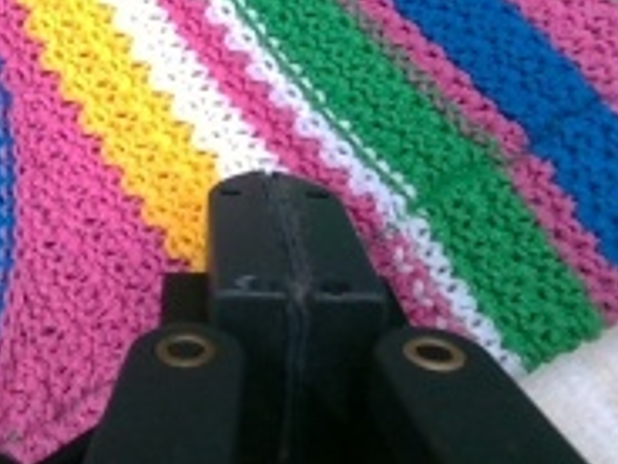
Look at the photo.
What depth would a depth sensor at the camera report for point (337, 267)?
about 77 mm
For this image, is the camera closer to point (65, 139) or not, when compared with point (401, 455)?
no
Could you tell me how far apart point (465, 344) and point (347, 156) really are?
about 49 mm
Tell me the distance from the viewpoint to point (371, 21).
about 121 mm
